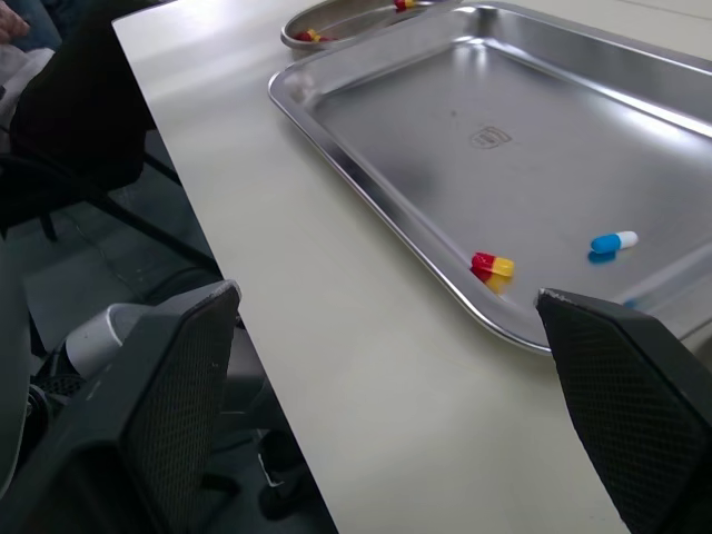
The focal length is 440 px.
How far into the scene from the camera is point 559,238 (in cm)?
20.5

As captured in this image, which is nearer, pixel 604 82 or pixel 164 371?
pixel 164 371

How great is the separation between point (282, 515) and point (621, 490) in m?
0.841

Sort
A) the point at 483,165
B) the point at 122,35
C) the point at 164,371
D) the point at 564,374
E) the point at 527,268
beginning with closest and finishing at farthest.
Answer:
the point at 164,371 < the point at 564,374 < the point at 527,268 < the point at 483,165 < the point at 122,35

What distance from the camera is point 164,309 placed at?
78 mm

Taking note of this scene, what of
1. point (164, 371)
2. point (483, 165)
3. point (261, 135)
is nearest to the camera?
point (164, 371)

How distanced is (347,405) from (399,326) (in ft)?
0.136

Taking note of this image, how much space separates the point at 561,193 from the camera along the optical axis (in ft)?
0.743

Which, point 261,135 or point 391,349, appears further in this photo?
point 261,135

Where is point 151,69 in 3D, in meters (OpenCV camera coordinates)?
(-0.221, -0.214, 0.459)

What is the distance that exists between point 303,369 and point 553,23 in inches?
11.78

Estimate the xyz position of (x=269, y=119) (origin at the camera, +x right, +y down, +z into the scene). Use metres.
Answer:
(-0.070, -0.118, 0.340)

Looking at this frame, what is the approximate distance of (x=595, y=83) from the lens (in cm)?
28.7

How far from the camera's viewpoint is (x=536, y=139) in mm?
261

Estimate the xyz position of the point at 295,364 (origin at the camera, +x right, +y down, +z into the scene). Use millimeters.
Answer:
(-27, 40, 187)

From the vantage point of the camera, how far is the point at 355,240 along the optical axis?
0.231m

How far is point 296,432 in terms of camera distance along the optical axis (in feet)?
0.546

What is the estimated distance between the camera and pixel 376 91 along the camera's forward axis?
334 millimetres

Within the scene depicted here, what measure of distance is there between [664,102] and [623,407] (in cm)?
25.9

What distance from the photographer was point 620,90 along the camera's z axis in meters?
0.275

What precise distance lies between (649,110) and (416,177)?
0.148 meters

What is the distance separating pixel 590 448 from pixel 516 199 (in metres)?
0.167

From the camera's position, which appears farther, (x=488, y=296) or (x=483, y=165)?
(x=483, y=165)
